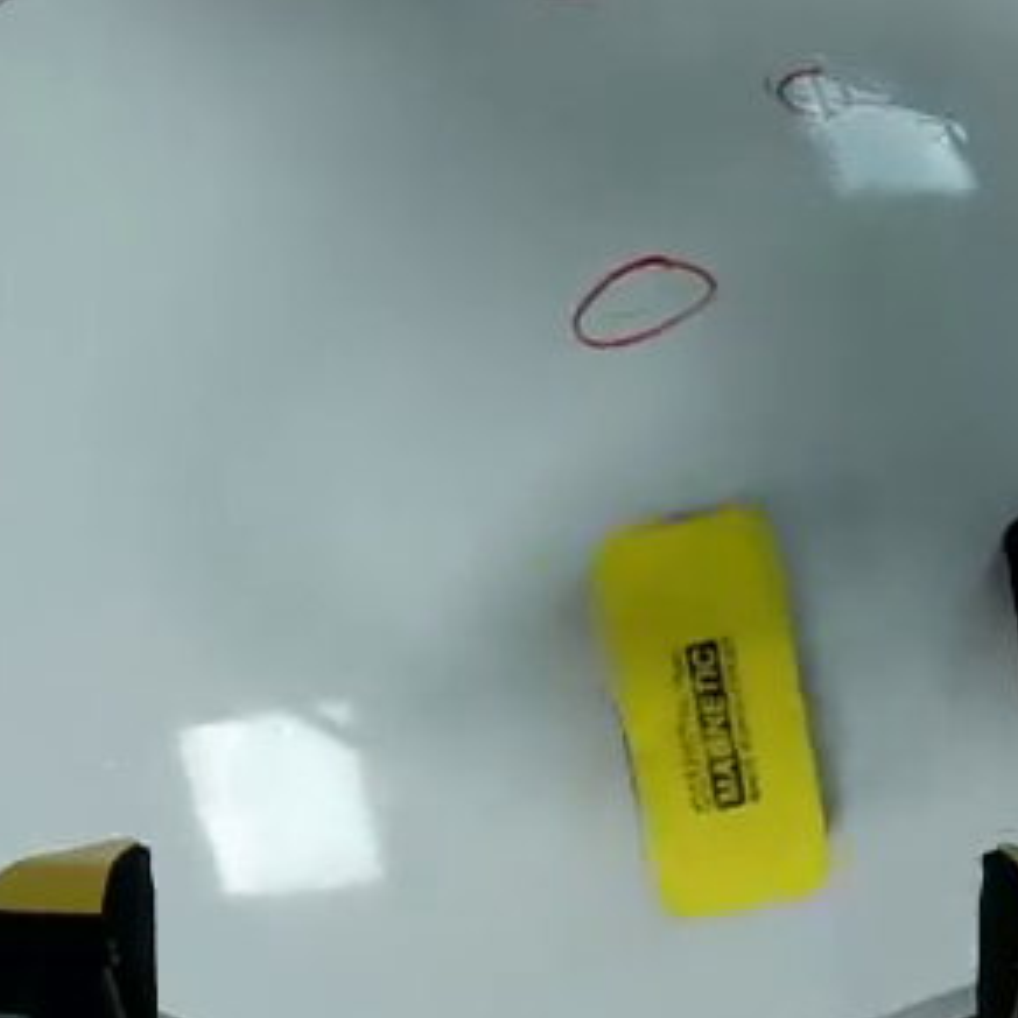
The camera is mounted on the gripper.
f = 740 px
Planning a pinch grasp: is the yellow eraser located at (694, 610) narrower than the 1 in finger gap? nope
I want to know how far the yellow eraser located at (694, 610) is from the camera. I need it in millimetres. Somewhere near 192 mm.
